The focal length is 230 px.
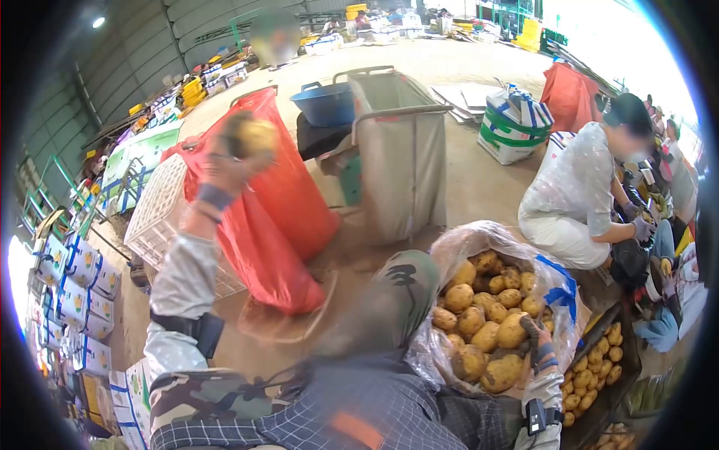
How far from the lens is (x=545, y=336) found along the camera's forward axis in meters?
0.356

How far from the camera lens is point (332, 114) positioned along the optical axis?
821 millimetres

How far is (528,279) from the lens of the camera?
0.645 m

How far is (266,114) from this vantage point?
616mm

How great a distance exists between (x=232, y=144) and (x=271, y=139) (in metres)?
0.058

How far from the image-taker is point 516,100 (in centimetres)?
100.9

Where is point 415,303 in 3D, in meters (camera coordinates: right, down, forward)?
(0.106, 0.153, 0.457)

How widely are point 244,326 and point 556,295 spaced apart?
3.803 feet

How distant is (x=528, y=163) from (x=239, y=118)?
1656mm

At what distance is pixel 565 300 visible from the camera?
44.5 cm

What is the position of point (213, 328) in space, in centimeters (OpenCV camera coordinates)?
(-22.1, 14.4, 26.4)

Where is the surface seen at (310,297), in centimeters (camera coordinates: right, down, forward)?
(-21.6, 27.2, 89.3)

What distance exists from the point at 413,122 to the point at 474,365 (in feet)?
1.894

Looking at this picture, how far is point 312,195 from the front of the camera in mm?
845

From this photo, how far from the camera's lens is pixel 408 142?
517 millimetres

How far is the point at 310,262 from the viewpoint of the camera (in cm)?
104.9
